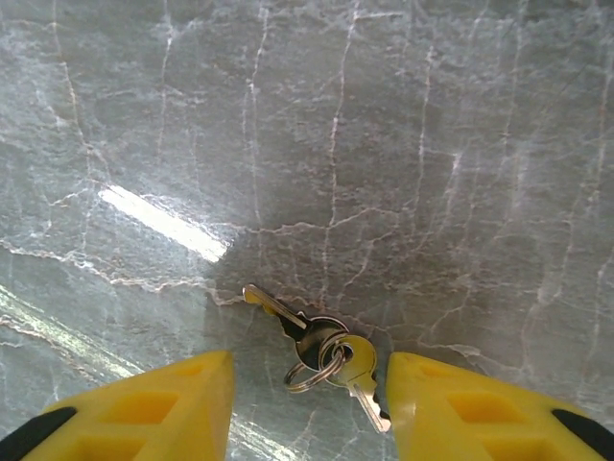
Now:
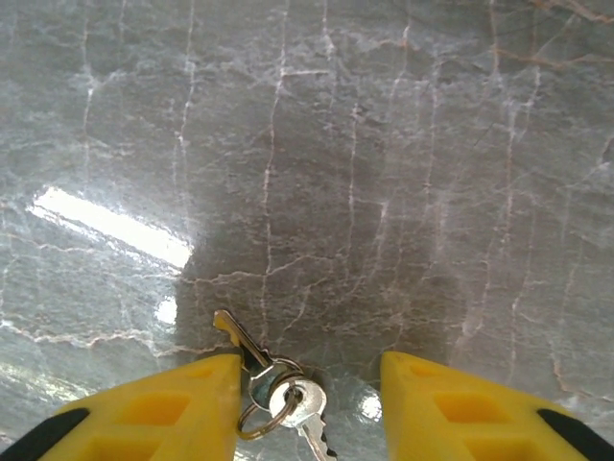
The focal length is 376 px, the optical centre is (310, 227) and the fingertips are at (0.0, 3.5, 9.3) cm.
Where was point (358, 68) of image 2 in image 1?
[435, 8]
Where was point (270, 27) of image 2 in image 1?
out of view
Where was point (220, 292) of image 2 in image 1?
[282, 243]
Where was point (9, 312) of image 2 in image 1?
[90, 254]
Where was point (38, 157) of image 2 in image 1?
[121, 105]
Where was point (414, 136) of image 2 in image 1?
[494, 81]
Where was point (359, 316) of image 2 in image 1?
[423, 275]
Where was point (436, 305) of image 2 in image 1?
[509, 268]
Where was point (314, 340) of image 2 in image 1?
[375, 298]
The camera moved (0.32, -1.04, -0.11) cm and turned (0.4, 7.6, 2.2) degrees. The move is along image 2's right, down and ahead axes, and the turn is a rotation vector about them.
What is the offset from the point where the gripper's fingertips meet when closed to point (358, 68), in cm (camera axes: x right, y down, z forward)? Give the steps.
In image 1: (435, 8)
Lens distortion: small
With the camera's turn undone = (435, 8) rotated by (-0.4, -7.6, -2.2) degrees = (373, 15)
Shift in y = 15 - 68 = -53 px
Pixels from centre = 15 - 227 = -212 px
Depth = (focal length * move down - pixels from centre * move ahead) / shift = (376 * (-1.04) - (-212) * (-0.11)) / (-53) = (-391.04 - 23.32) / (-53) = -414.36 / (-53) = 7.8 cm
Right of the camera = (x - centre x) * depth / focal length = (358 - 310) * 7.8 / 376 = 1.0 cm
Down from the camera = (y - centre y) * depth / focal length = (68 - 227) * 7.8 / 376 = -3.3 cm
Offset = (right, down, depth) - fingertips = (1.0, -3.3, 7.8) - (0.0, 3.5, 9.3) = (1.0, -6.8, -1.5) cm
Between the fingers? no
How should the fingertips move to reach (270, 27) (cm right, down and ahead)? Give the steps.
In image 1: out of view, so can't triangulate
Depth by eye ~ 7.5 cm
Right of the camera = (x - centre x) * depth / focal length = (270 - 310) * 7.5 / 376 = -0.8 cm
Down from the camera = (y - centre y) * depth / focal length = (27 - 227) * 7.5 / 376 = -4.0 cm
Offset = (right, down, depth) - fingertips = (-0.8, -4.0, 7.5) - (0.0, 3.5, 9.3) = (-0.8, -7.5, -1.8) cm
Between the fingers? no
